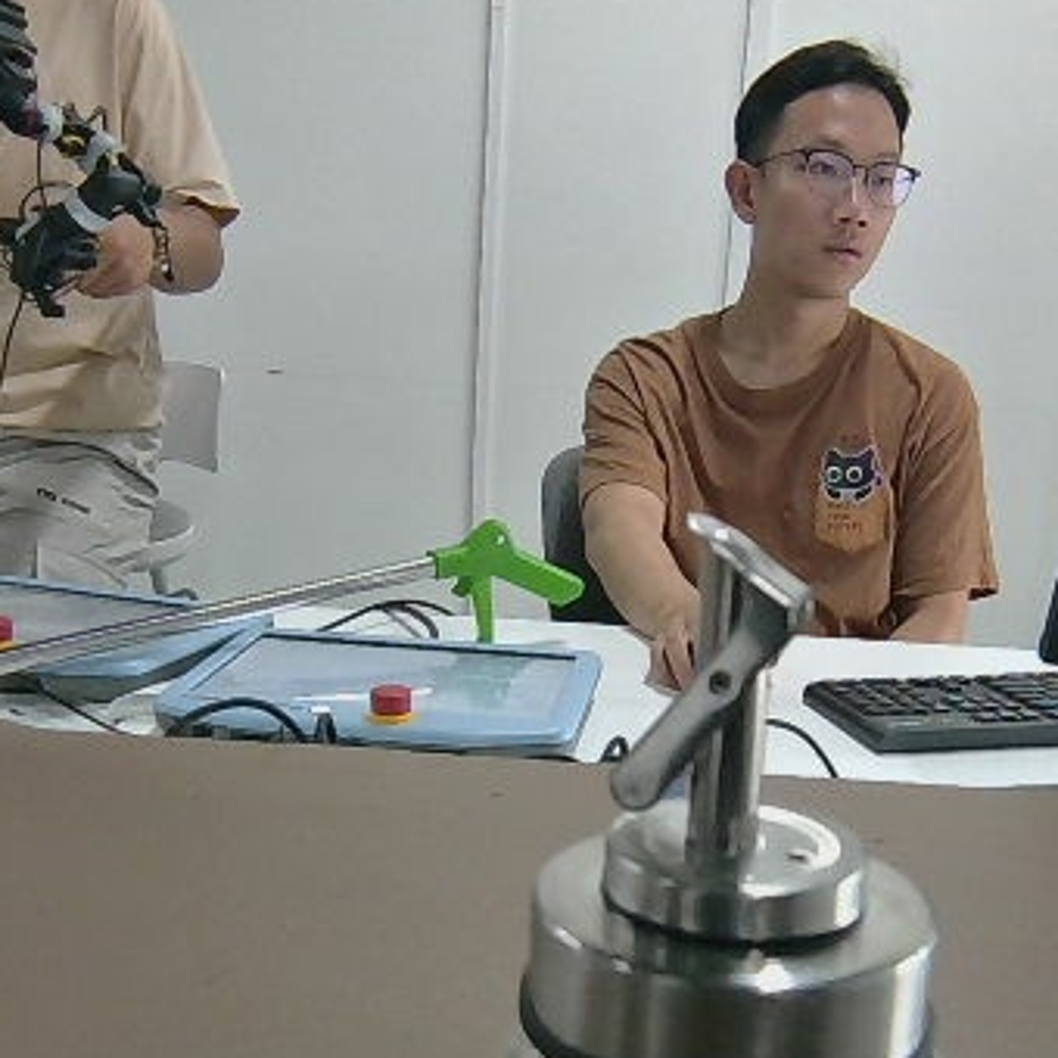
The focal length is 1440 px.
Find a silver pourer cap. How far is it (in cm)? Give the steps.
Location: (726, 959)
Edges: (613, 785), (928, 919)
Span in the image = √((928 - 613)² + (919 - 785)²) = 342 px
Real span ≈ 4.1 cm
Depth = focal length × real span / span in the image = 1440 × 4.1 / 342 = 17.3 cm
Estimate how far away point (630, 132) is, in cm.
240.5
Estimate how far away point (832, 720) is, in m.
1.145
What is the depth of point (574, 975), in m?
0.167
